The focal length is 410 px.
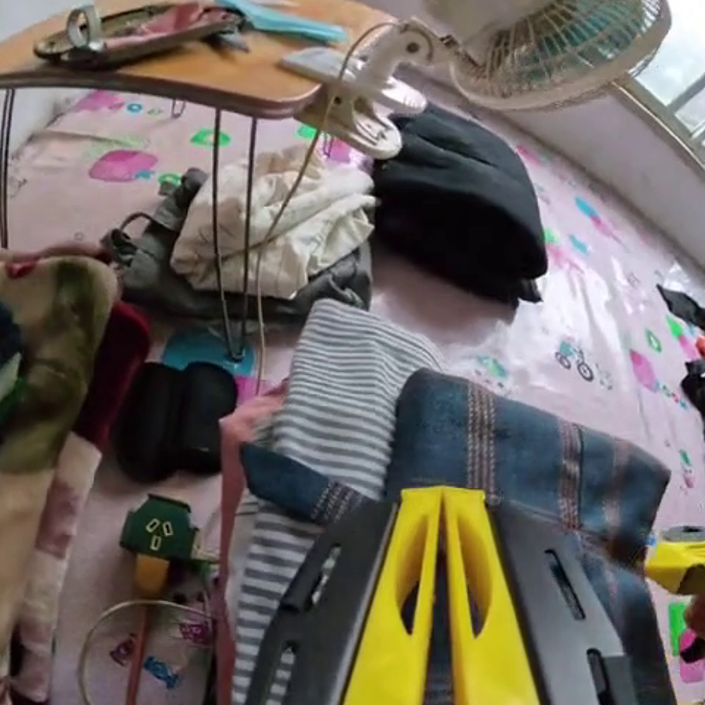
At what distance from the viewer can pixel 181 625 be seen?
41.4cm

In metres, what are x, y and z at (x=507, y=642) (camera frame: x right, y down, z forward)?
(0.028, 0.053, 0.059)

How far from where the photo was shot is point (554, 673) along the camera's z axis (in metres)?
0.050

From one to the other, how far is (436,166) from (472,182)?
0.090 metres

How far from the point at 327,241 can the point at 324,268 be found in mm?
57

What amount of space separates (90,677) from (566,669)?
0.566 meters

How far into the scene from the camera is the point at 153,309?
0.666 meters

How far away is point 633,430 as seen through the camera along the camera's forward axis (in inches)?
35.33

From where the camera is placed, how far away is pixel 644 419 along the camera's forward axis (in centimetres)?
93.7

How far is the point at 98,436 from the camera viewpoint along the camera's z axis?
494 mm

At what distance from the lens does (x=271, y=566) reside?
7.73 inches

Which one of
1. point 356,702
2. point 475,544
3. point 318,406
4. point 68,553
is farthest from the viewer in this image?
point 68,553

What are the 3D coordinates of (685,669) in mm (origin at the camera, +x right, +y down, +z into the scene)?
(732, 639, 505)

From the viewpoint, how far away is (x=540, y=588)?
7.0cm

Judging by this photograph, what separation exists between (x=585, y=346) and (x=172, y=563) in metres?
1.063

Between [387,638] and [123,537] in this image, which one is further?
[123,537]

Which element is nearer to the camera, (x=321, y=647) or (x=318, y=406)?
(x=321, y=647)

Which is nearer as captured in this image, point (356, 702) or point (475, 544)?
point (356, 702)

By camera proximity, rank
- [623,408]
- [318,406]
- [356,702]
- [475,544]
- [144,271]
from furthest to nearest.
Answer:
[623,408]
[144,271]
[318,406]
[475,544]
[356,702]

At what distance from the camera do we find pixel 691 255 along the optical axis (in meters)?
2.015

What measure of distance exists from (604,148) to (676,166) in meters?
0.405

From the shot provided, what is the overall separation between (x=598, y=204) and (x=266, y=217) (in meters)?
1.709

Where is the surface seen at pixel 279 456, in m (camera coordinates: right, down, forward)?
(-0.042, 0.057, 0.229)
